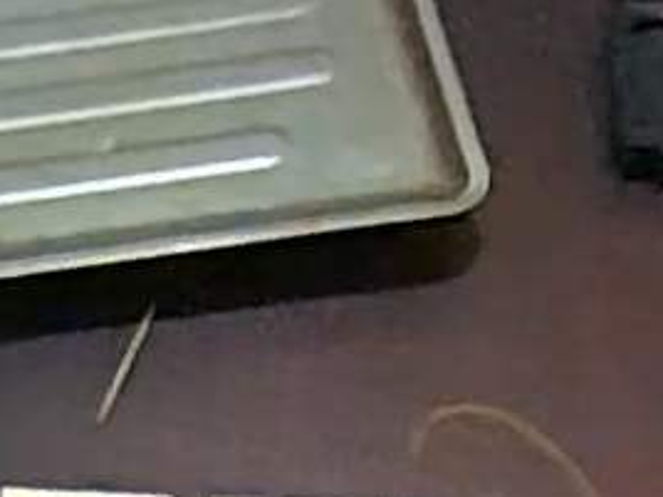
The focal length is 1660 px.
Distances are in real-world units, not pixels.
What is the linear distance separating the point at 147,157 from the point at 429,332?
14.8 centimetres

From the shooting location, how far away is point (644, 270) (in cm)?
76.4

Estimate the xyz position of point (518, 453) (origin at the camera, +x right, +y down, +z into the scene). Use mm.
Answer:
(75, 84, 695)

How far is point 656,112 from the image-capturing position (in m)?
0.80

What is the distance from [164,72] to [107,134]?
45 mm

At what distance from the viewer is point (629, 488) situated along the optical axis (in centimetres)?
68.9

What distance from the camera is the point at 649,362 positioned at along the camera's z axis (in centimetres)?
73.2

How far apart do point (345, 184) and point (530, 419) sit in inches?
5.07

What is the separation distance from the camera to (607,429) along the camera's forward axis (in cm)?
70.6

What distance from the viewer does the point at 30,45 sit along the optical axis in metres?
0.80

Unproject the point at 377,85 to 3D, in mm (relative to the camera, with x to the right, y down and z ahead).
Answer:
(21, -75, 773)

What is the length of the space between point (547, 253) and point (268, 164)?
0.440ft

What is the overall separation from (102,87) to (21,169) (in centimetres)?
6.3

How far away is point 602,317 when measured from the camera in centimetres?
75.1

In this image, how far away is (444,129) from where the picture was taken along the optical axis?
2.473 ft

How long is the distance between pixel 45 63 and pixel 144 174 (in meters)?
0.09

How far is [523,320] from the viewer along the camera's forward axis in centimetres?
75.2

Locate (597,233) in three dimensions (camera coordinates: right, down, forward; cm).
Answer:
(12.0, -0.7, 78.1)
